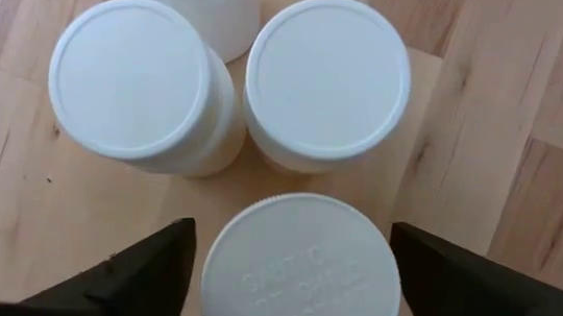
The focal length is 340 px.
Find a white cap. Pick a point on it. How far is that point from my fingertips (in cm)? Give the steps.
Where the fingertips would meet: pixel (299, 239), depth ≈ 11.0 cm
White cap: pixel (301, 280), depth ≈ 7.3 cm
Forward = object depth - fingertip depth = 7.3 - 11.0 = -3.7 cm
Right of the fingertips ≈ -0.3 cm
Down from the fingertips ≈ 0.3 cm
Distance = sqrt(forward^2 + right^2 + down^2) = sqrt((-3.7)^2 + (-0.3)^2 + 0.3^2) = 3.7 cm
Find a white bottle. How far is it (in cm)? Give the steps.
Location: (146, 108)
Edge pixels: (126, 162), (176, 12)
Apparent span = sqrt((176 - 126)^2 + (162 - 12)^2) = 158 px
Real span ≈ 3.4 cm
Distance from the camera = focal length * real span / apparent span = 340 * 3.4 / 158 = 7.3 cm
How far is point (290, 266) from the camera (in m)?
0.073
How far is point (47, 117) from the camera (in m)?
0.144
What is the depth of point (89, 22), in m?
0.074
